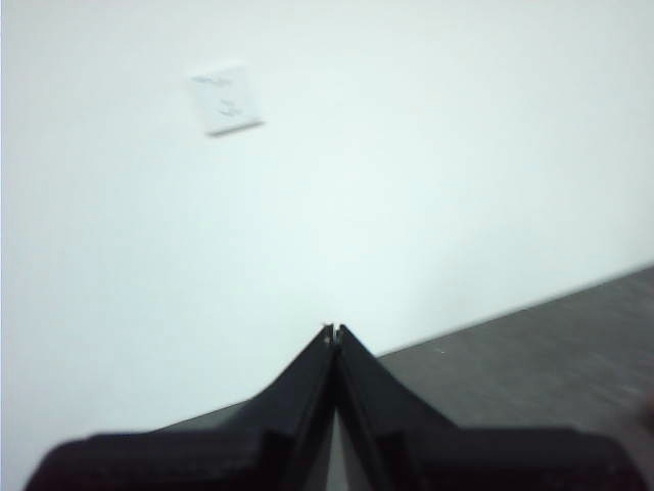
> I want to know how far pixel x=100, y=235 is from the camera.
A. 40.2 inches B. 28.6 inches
B
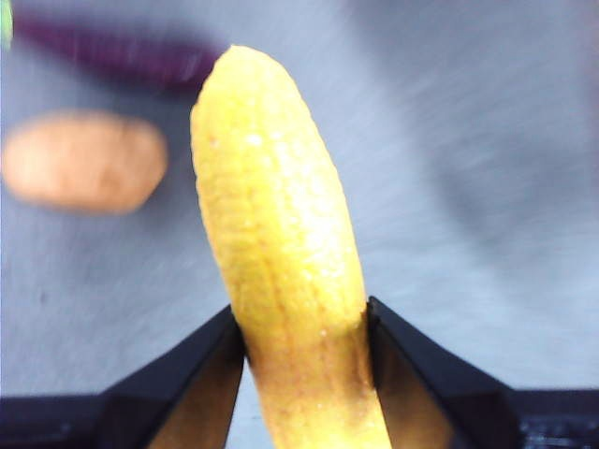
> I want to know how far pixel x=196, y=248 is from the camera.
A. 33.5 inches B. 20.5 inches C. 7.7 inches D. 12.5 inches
D
